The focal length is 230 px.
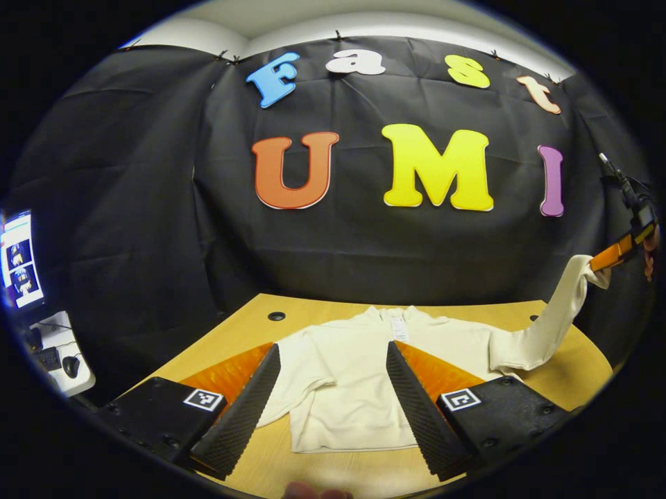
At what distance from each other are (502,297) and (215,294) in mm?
1072

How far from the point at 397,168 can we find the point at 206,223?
685 millimetres

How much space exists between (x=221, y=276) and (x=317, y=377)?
2.054 feet

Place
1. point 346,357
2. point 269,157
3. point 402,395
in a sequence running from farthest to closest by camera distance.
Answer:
point 269,157, point 346,357, point 402,395

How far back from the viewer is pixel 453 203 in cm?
55.5

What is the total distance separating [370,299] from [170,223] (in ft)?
2.474

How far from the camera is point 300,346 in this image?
443 mm

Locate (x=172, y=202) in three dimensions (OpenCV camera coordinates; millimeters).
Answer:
(-573, -193, 623)

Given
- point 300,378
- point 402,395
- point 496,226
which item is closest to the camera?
point 402,395

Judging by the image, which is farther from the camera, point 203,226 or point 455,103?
point 203,226

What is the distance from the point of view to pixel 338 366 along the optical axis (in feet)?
1.209

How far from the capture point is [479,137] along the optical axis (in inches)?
19.22

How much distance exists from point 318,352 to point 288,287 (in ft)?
1.204

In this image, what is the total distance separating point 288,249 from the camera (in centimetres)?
71.3

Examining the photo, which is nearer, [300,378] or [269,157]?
[300,378]

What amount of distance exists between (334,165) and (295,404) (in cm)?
68.3

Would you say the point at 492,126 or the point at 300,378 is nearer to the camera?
the point at 300,378

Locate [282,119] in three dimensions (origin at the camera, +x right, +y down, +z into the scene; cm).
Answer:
(-18.2, -52.7, 65.1)

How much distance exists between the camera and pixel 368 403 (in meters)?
0.251

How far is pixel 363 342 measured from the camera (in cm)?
47.6

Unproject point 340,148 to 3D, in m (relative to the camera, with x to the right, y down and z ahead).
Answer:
(0.021, -0.357, 0.625)

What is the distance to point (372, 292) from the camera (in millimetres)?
678

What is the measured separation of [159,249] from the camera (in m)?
0.601
